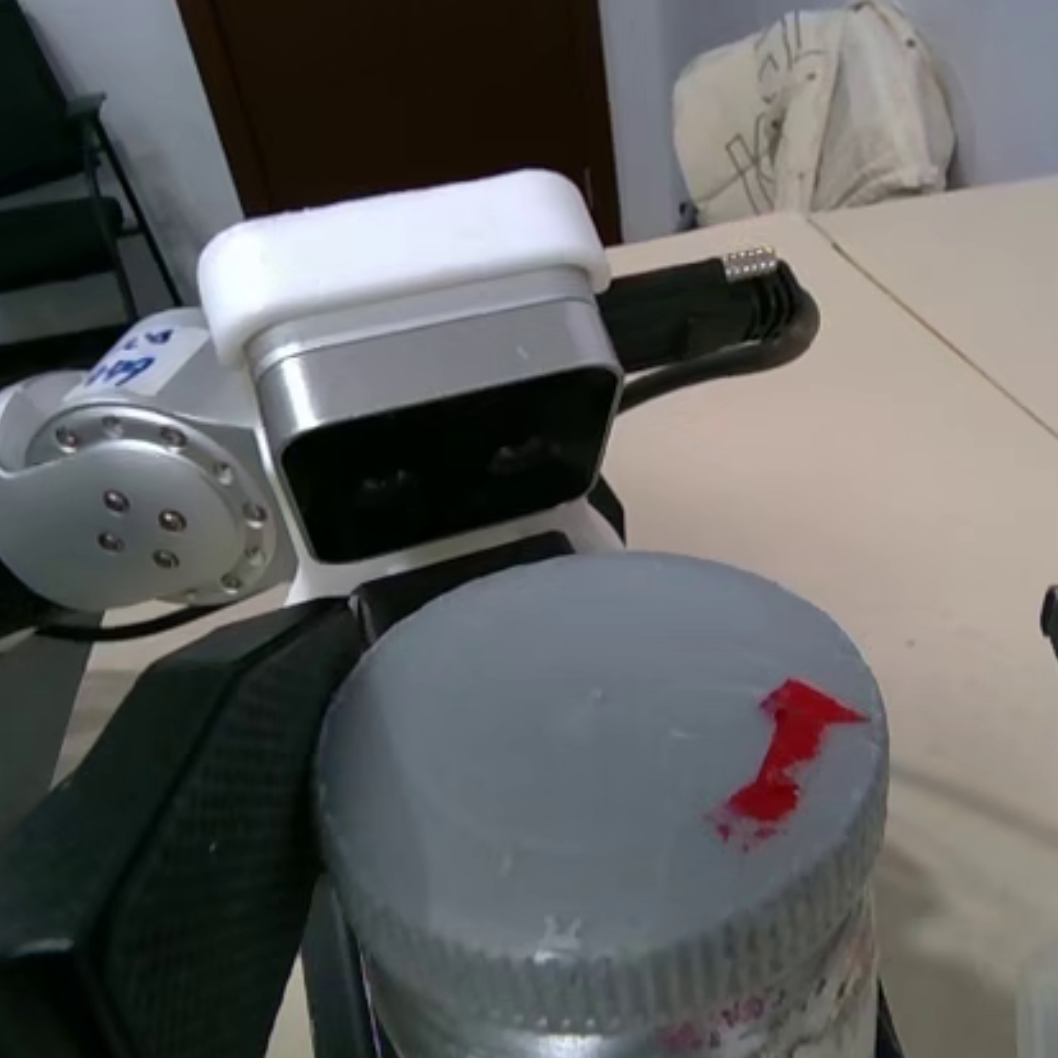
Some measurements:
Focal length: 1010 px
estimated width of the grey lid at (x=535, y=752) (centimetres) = 4.4
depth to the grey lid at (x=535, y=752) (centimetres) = 7.8
